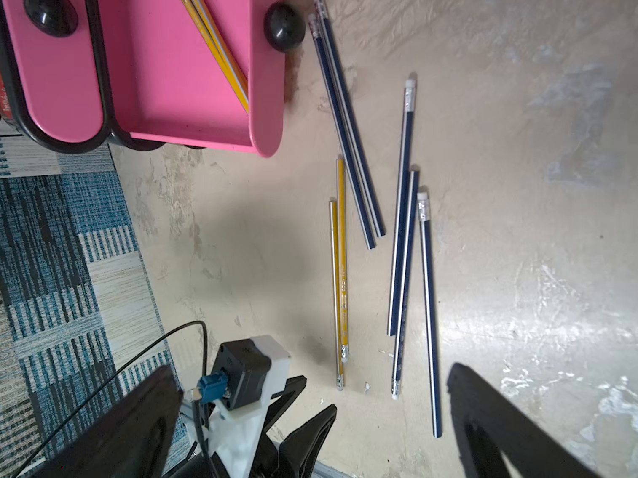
What depth does the camera see the thin yellow wooden pencil at (340, 163) at (millimeters)? Leave out the unit.

251

The black knob at (51, 12) — left of the gripper or not?

yes

Is the thin yellow wooden pencil at (340, 163) on the left or right of the gripper as seen in the photo?

right

how far is the black knob at (51, 12) in front of gripper along the direction its pointing
Measure in millimeters. Leave out the unit.

189

up or down in the picture so the gripper points at the black knob at (51, 12)

up

Do the fingers need to come up or go down in the wrist cam's view to aim at the thin yellow wooden pencil at (340, 163)?

up

